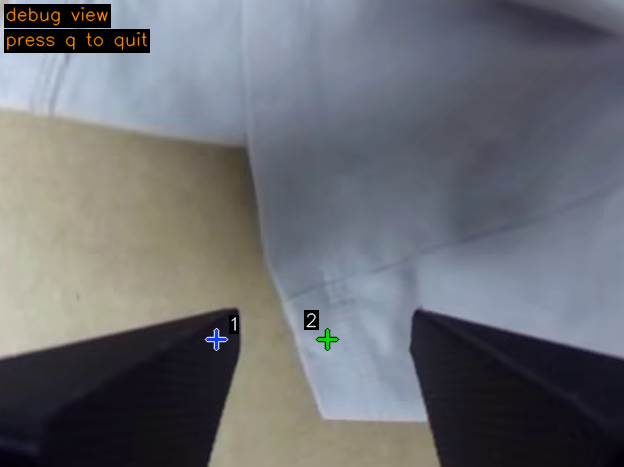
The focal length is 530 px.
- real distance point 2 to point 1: 6.6 centimeters
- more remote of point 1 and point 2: point 2
